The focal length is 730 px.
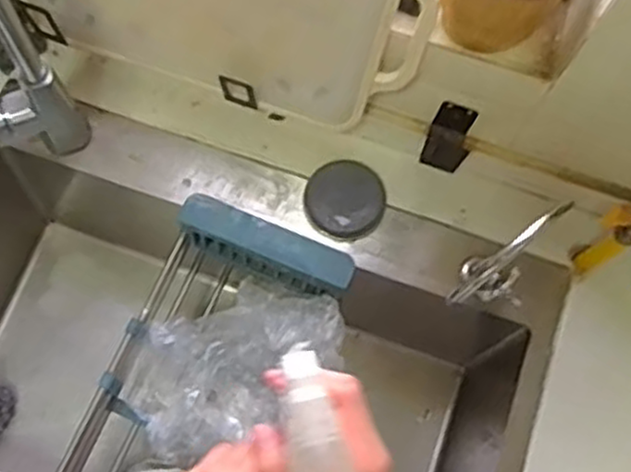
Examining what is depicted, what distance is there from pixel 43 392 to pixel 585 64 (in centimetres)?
71.1

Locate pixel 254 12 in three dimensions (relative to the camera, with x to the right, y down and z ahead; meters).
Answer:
(-0.057, -0.202, 0.678)

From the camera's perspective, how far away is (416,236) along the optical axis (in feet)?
2.64

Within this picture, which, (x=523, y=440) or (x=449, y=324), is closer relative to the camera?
(x=523, y=440)

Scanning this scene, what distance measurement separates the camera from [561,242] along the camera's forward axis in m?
0.80

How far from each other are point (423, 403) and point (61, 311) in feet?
1.60

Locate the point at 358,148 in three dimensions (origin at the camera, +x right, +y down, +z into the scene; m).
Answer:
(0.044, -0.094, 0.815)

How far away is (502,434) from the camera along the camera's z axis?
0.74 metres

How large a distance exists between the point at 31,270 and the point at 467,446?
23.25 inches

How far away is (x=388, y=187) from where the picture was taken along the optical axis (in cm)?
81.6

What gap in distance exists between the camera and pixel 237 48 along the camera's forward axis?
71.8 cm

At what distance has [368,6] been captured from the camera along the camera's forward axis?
2.090 feet

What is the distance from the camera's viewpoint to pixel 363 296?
121.7 cm

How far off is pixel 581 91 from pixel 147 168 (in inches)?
17.51

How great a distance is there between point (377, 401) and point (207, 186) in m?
0.36

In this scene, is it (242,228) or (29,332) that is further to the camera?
(29,332)

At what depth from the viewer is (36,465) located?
0.89 meters

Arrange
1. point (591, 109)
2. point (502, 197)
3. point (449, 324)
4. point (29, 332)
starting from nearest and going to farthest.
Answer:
point (591, 109) < point (502, 197) < point (29, 332) < point (449, 324)

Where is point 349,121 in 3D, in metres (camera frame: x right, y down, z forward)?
(0.031, -0.114, 0.752)

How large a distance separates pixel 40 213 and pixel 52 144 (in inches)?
7.19

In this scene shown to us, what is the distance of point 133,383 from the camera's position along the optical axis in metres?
0.79

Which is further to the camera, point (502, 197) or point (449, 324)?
point (449, 324)

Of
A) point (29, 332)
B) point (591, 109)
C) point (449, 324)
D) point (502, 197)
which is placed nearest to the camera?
point (591, 109)
